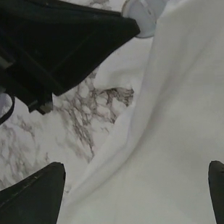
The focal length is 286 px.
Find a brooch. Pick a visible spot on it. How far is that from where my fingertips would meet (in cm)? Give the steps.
Where the fingertips would meet: at (135, 168), depth ≈ 14.9 cm
Brooch: at (145, 4), depth ≈ 22.0 cm
Ahead = object depth - fingertip depth = 22.0 - 14.9 = 7.1 cm
Right of the fingertips ≈ 0.5 cm
Down from the fingertips ≈ -11.7 cm
Distance = √(ahead² + right² + down²) = √(7.1² + 0.5² + (-11.7)²) = 13.7 cm
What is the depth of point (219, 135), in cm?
28.9
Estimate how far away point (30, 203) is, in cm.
10.5
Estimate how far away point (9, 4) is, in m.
0.18
